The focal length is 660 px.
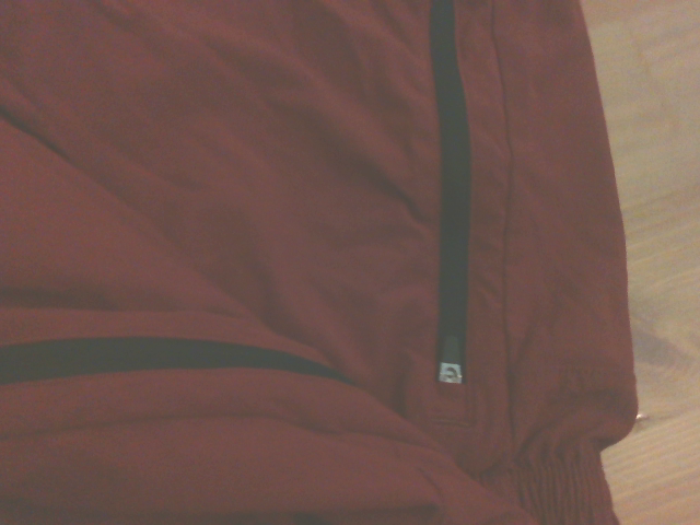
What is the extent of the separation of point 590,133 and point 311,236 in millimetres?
120

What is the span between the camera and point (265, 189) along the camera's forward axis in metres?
0.248

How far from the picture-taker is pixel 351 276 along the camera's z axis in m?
0.244

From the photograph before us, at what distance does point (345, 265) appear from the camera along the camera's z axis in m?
0.245

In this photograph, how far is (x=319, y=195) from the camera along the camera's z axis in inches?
9.87

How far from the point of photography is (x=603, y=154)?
26.4 cm

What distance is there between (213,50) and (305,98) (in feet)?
0.129

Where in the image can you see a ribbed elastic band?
[553, 481]

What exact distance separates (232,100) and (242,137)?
0.048ft

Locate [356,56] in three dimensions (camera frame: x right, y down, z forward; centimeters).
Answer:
(0.4, -8.4, 25.9)

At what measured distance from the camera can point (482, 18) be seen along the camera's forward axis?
0.278m

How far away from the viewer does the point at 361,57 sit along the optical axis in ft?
0.849

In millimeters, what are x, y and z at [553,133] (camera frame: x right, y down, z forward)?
(83, -55, 266)

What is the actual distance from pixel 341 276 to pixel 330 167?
0.042m

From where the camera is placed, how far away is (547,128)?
26.7 cm
